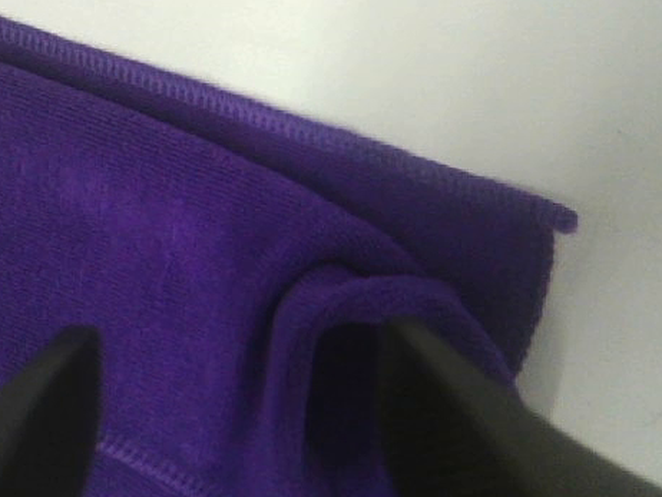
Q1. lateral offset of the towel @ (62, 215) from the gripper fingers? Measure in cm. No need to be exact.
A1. left: 5

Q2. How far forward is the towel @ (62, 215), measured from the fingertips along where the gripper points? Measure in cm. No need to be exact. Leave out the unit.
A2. 8

